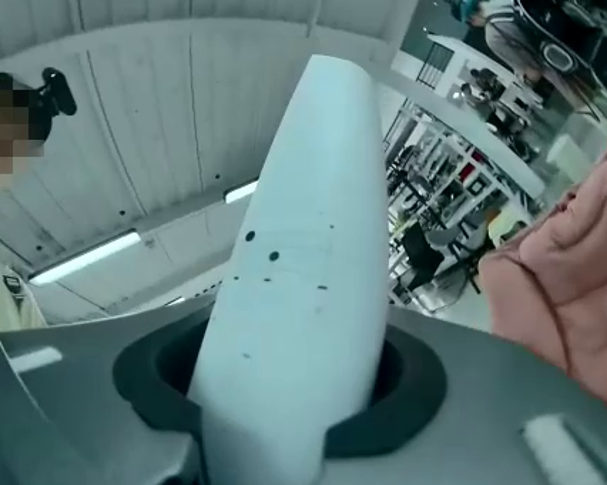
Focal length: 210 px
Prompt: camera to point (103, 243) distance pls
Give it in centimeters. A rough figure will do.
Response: roughly 163 centimeters

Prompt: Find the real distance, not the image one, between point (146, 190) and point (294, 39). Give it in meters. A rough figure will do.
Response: roughly 2.10 meters

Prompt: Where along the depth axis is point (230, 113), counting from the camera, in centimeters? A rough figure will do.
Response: roughly 173 centimeters

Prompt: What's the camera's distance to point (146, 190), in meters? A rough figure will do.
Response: roughly 1.77 meters

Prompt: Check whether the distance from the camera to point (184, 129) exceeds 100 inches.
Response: no

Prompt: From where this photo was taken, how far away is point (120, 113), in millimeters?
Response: roughly 1043 millimeters

